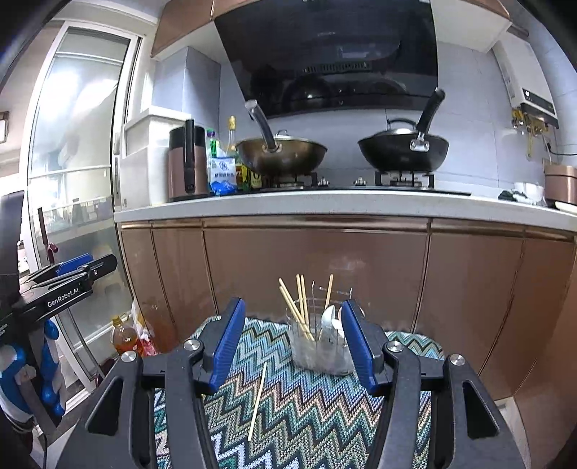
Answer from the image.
**Question:** Check whether the distance from the camera to the surface at [305, 319] is below 20 cm. Answer yes or no.
**Answer:** no

**Question:** what depth is the zigzag cloth at [307, 404] at
Roughly is fine. Tell me briefly.
**Answer:** The zigzag cloth at [307, 404] appears at a camera distance of 32 cm.

**Question:** Estimate depth: the surface at [342, 73]. Roughly is fine. Tell me briefly.
**Answer:** Looking through the camera, the surface at [342, 73] is about 70 cm away.

**Question:** How much distance separates the camera from the surface at [427, 91]? Roughly is fine. Tell me briefly.
**Answer:** The camera sees the surface at [427, 91] at a depth of 65 cm.

**Question:** Please tell me the depth of the surface at [380, 377] as seen from the camera. Roughly is fine. Tell me briefly.
**Answer:** Looking through the camera, the surface at [380, 377] is about 7 cm away.

